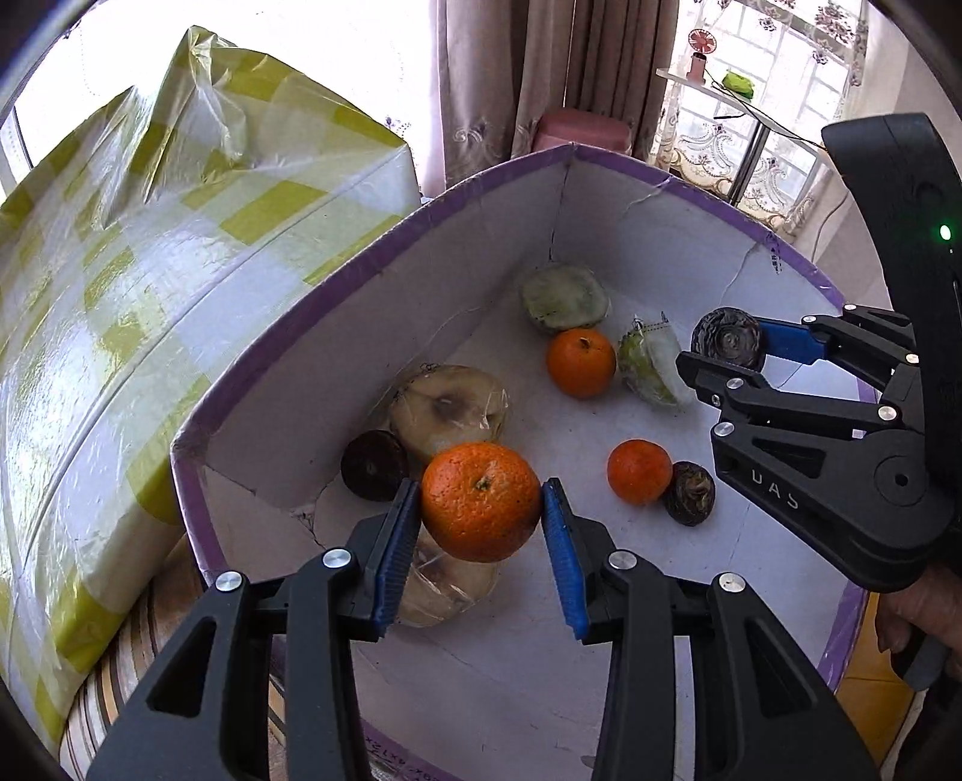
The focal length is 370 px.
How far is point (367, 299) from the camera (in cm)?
15.4
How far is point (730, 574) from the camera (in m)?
0.067
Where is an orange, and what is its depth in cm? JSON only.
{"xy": [479, 489], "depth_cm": 10.9}
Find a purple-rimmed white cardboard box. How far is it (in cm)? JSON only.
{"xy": [496, 692], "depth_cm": 14.9}
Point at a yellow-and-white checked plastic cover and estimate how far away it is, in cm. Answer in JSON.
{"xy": [195, 207], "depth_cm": 18.6}
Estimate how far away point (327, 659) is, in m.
0.048
